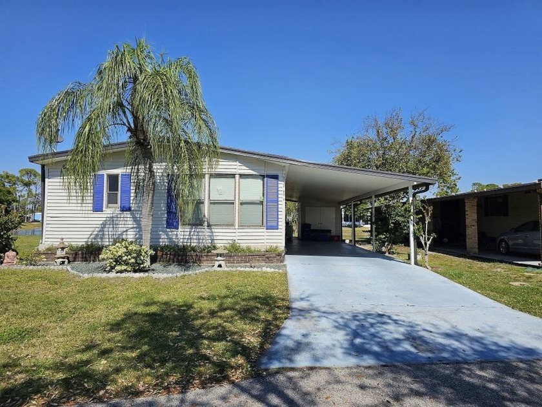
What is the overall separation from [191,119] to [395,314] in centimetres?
561

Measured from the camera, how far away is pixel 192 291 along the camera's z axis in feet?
21.0

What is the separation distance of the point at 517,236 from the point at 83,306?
531 inches

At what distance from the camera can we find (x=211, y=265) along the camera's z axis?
30.7 ft

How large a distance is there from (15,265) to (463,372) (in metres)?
10.1

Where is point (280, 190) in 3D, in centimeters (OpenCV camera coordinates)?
(27, -37, 1008)

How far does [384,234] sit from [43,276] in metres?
11.0

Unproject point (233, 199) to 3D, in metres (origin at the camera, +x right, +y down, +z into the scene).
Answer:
(-1.09, -0.10, 10.18)

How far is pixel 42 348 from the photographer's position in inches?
150

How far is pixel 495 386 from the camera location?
3.05m

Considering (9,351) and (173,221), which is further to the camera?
(173,221)

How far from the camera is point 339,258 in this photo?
10688 mm

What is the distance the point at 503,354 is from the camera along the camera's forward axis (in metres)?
3.71

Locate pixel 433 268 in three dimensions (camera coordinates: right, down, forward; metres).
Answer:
(4.59, 1.83, 9.79)

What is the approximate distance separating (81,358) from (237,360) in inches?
63.0

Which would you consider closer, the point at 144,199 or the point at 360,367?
the point at 360,367

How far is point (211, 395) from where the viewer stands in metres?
2.85

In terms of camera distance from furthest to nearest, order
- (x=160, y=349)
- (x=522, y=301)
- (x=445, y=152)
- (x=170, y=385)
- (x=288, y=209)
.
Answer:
(x=288, y=209)
(x=445, y=152)
(x=522, y=301)
(x=160, y=349)
(x=170, y=385)

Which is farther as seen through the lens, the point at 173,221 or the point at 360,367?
the point at 173,221

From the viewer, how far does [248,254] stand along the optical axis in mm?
9336

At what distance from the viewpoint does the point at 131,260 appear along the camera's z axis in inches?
320

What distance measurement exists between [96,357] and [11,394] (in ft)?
2.52

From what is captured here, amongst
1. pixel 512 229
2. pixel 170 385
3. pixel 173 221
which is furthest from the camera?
pixel 512 229
